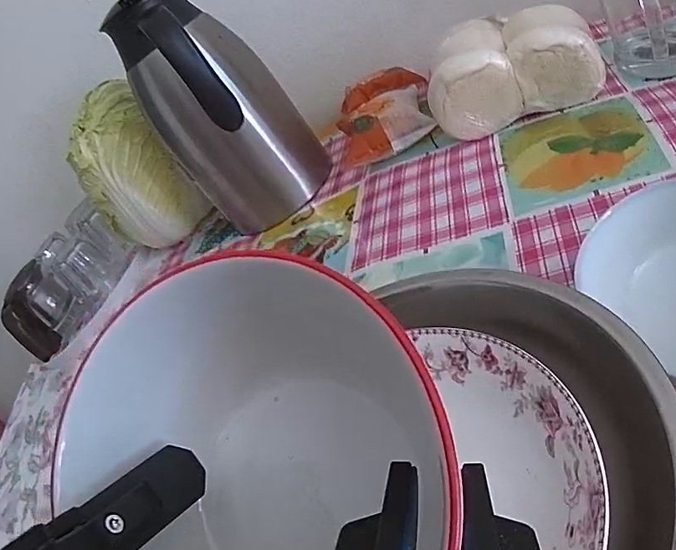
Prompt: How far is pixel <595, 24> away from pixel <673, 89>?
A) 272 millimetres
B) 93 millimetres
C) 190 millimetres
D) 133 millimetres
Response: C

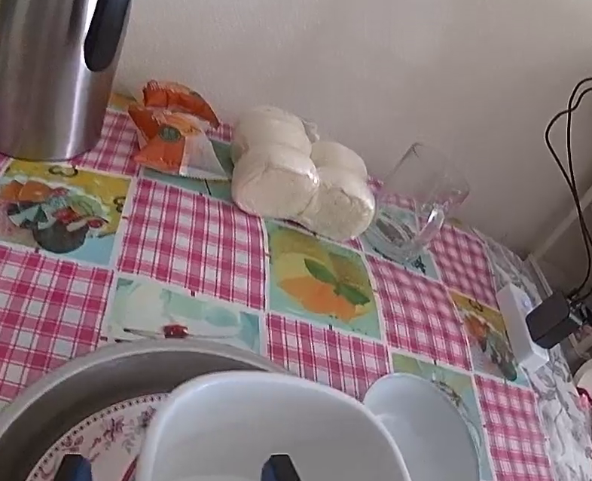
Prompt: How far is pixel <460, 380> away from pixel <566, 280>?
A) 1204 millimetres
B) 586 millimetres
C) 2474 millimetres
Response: B

